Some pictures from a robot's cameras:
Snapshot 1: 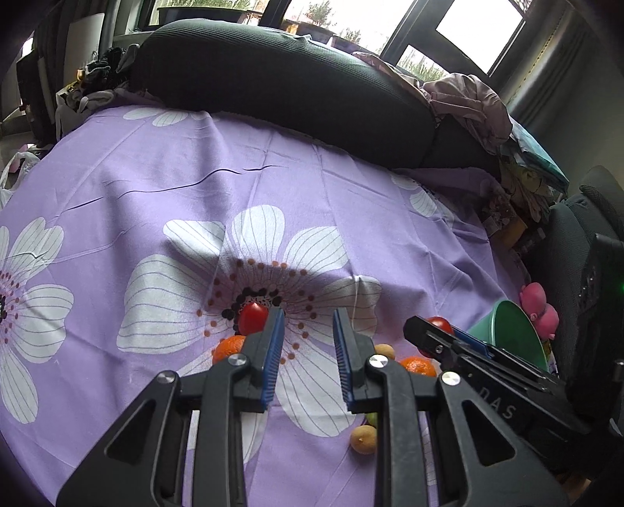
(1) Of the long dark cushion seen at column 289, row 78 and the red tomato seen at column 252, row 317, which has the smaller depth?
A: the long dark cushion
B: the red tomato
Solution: B
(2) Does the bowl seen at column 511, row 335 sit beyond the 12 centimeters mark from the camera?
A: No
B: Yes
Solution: B
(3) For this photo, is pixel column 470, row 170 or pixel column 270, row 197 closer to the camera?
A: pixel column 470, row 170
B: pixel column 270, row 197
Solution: B
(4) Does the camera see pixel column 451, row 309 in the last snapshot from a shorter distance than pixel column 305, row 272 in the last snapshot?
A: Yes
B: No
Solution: B
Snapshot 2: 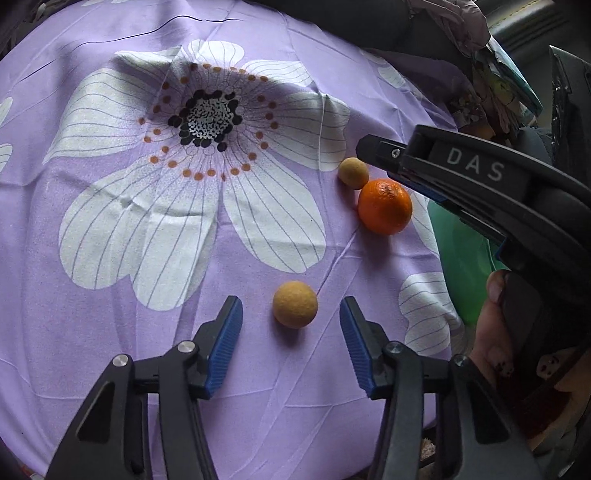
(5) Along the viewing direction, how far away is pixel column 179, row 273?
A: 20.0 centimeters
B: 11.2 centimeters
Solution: B
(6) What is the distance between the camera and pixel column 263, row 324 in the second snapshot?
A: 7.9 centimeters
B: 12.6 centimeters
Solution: B
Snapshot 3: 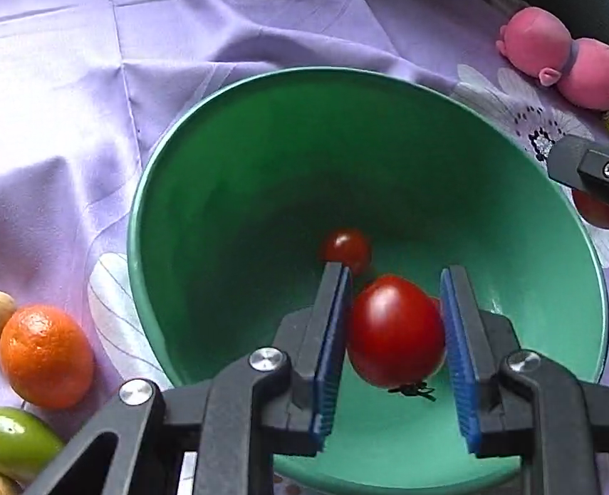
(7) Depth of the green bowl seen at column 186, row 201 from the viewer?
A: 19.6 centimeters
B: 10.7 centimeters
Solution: A
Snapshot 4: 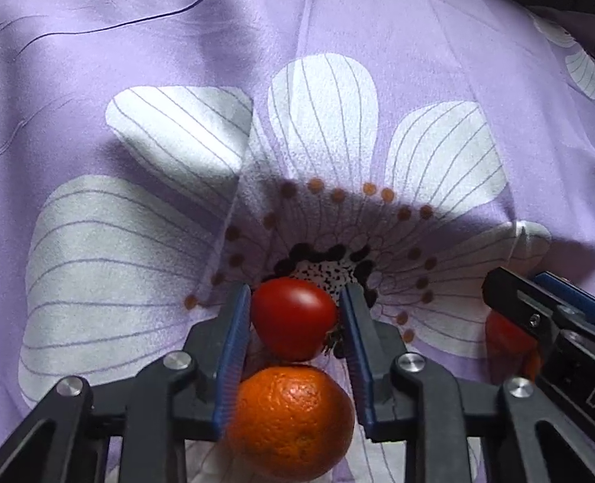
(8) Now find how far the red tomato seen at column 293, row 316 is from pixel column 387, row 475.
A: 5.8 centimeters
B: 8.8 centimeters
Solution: B
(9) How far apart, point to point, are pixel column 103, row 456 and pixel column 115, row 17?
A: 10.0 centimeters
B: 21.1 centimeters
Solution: B
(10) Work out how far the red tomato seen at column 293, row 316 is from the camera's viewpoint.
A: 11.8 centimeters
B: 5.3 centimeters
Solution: A
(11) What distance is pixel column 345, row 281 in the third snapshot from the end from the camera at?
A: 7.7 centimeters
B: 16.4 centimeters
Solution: B
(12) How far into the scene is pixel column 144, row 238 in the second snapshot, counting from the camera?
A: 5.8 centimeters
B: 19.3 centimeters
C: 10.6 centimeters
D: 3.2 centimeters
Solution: C
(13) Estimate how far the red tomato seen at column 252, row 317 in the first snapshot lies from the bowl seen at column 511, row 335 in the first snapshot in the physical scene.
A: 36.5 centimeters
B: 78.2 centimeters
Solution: A
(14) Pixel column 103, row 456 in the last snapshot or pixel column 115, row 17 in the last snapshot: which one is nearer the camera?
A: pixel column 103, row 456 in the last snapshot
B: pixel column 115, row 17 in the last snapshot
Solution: A
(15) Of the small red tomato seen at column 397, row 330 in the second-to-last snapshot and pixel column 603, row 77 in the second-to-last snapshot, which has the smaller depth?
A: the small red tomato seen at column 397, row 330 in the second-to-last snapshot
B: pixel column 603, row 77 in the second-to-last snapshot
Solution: A
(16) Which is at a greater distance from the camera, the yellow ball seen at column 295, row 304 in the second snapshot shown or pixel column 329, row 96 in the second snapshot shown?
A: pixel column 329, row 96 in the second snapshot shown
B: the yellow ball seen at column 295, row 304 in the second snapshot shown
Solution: A
